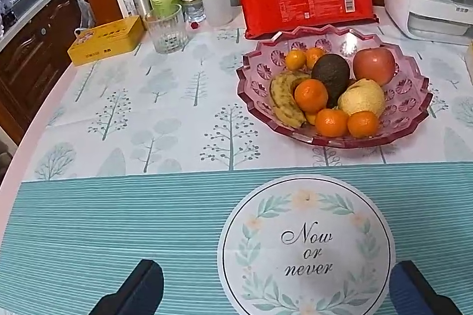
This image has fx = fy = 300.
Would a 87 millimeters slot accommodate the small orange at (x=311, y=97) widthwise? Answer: yes
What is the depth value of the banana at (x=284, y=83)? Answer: 41.1 centimeters.
